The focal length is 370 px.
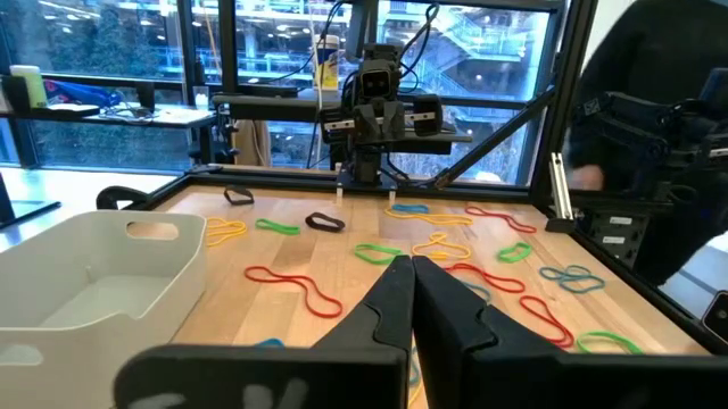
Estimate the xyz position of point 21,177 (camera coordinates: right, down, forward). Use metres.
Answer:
(-2.585, -0.233, 2.721)

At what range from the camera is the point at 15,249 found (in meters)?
0.313

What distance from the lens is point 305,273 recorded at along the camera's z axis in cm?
45.6

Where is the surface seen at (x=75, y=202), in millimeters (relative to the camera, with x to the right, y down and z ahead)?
(-1884, -40, 2353)

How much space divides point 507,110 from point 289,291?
2.763 meters

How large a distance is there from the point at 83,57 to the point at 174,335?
3.180 m

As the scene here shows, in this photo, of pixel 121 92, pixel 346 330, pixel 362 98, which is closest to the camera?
pixel 346 330

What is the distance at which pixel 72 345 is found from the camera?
22.8cm

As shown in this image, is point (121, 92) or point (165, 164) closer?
point (121, 92)

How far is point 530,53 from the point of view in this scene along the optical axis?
8.825ft

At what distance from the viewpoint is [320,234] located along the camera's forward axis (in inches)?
22.15

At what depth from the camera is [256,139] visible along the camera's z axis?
6.364ft

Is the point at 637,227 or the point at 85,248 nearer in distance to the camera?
the point at 85,248

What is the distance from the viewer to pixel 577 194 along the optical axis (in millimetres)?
741

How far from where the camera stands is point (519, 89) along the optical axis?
2.771 meters

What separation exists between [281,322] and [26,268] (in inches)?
9.04

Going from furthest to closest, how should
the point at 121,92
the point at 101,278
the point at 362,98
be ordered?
the point at 121,92 > the point at 362,98 > the point at 101,278

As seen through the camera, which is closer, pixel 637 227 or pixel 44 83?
pixel 637 227

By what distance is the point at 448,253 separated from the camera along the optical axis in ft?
1.726

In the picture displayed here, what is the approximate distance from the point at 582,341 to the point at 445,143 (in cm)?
36.5

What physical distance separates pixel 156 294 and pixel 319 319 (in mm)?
179

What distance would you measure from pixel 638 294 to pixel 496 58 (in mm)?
2618

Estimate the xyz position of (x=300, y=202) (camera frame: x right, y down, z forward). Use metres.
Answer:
(-0.124, -0.011, 0.687)
